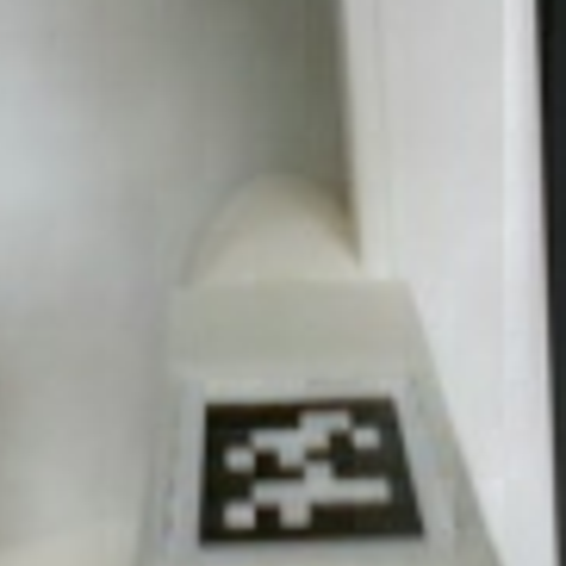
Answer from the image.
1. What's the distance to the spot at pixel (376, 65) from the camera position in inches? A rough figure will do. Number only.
5
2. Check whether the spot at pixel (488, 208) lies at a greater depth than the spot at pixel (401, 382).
Yep.
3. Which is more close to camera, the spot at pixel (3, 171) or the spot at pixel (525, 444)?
spot at pixel (525, 444)
